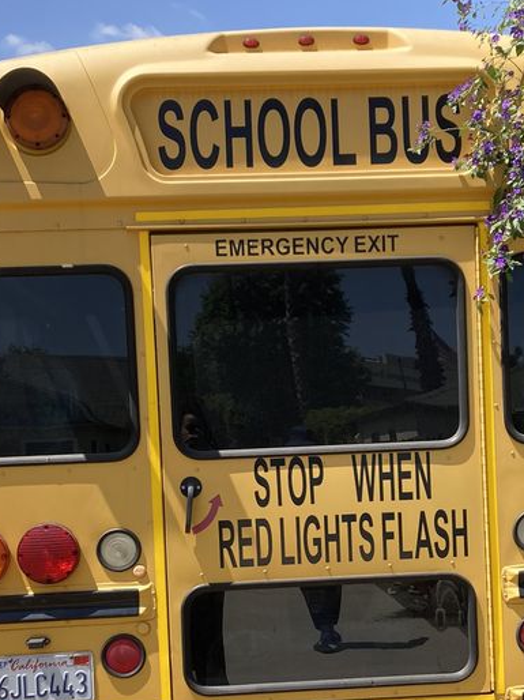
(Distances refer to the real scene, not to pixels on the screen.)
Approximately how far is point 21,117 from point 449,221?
4.60 feet

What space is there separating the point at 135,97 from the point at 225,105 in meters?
0.29

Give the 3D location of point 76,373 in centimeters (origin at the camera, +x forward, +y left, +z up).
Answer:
(348, 59, -8)

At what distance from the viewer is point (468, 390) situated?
3.50 meters

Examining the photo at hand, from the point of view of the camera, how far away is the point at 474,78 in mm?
3553

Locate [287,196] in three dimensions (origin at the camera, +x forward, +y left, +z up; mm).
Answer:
(3532, -85, 487)

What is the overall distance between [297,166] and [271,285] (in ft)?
1.28

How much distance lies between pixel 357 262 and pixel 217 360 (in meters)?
0.56

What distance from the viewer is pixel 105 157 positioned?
138 inches

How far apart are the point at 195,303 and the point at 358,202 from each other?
62cm

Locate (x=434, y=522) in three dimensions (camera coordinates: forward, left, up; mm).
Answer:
(3451, -562, -559)

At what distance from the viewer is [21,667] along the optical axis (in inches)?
132

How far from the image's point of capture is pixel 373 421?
138 inches

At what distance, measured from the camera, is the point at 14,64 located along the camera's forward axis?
358 cm

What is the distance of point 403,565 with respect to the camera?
3.43 m

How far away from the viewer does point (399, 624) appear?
11.3 ft

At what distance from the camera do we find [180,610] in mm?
3393

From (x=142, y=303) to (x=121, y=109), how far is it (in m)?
0.62
